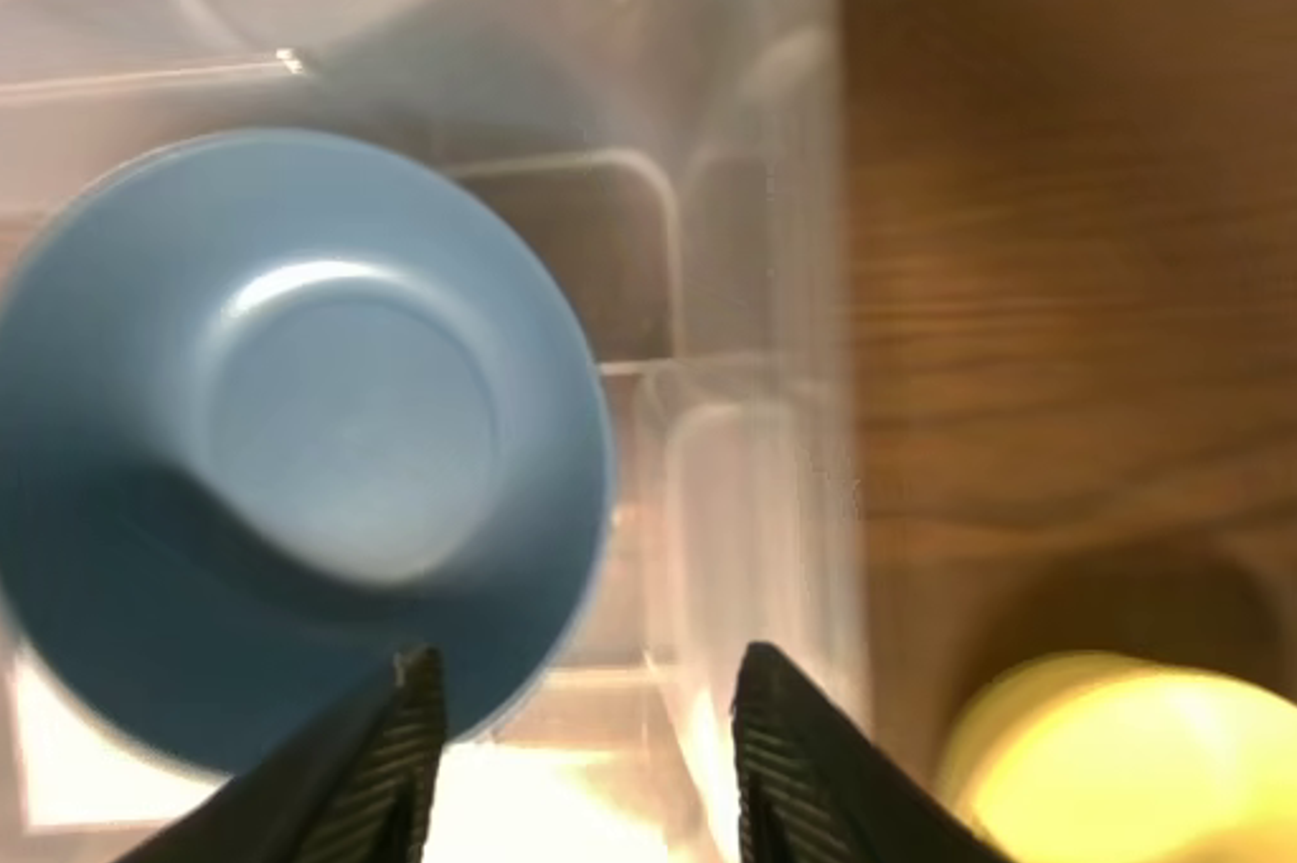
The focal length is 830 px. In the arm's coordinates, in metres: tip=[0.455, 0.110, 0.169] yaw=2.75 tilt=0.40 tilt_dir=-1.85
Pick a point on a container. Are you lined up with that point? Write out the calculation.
Container: pixel (605, 82)
Spot straight below the gripper: (600, 533)
Error right in the picture ≈ -0.001 m
Error up in the picture ≈ 0.133 m
Picture right, in the arm's axes = (cos(yaw), sin(yaw)) = (cos(2.75), sin(2.75)) = (-0.924, 0.382)
Picture up, in the arm's axes = (-sin(yaw), cos(yaw)) = (-0.382, -0.924)
Move = error right · picture right + error up · picture up = -0.001 · (-0.924, 0.382) + 0.133 · (-0.382, -0.924) = (-0.050, -0.123) m
New position = tip + move = (0.455, 0.110) + (-0.050, -0.123) = (0.405, -0.013) m
Length of the move = √((-0.050)² + (-0.123)²) = 0.133 m
Lined up (within 0.02 m)? 0.133 ≥ 0.02, so no
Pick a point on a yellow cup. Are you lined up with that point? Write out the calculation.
Yellow cup: pixel (1125, 762)
Spot straight below the gripper: (600, 533)
Error right in the picture ≈ 0.172 m
Error up in the picture ≈ -0.089 m
Picture right, in the arm's axes = (cos(yaw), sin(yaw)) = (cos(2.75), sin(2.75)) = (-0.924, 0.382)
Picture up, in the arm's axes = (-sin(yaw), cos(yaw)) = (-0.382, -0.924)
Move = error right · picture right + error up · picture up = 0.172 · (-0.924, 0.382) + (-0.089) · (-0.382, -0.924) = (-0.125, 0.148) m
New position = tip + move = (0.455, 0.110) + (-0.125, 0.148) = (0.330, 0.258) m
Length of the move = √((-0.125)² + 0.148²) = 0.194 m
Lined up (within 0.02 m)? 0.194 ≥ 0.02, so no
